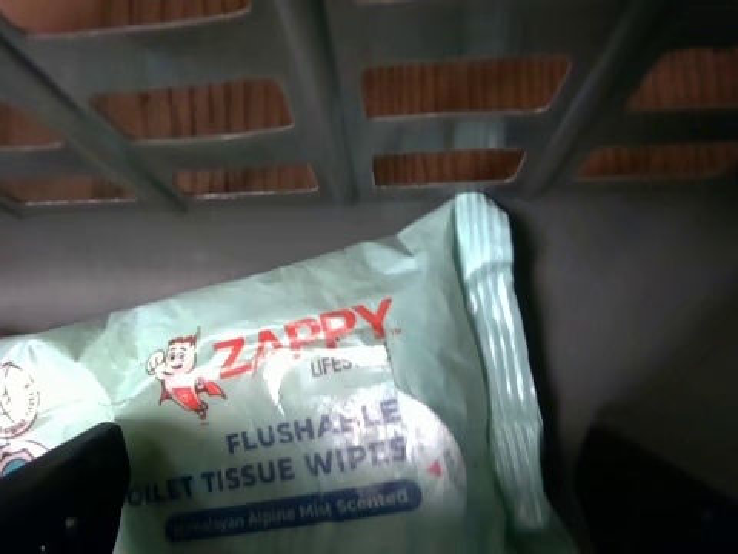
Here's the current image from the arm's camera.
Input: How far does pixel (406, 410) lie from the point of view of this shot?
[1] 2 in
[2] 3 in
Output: [2]
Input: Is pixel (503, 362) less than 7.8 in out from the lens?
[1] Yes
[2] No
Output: [1]
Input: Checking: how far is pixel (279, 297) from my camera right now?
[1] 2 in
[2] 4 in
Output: [2]
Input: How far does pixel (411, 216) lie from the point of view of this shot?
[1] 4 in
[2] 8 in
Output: [1]
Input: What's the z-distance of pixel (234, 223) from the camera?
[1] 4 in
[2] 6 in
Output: [1]
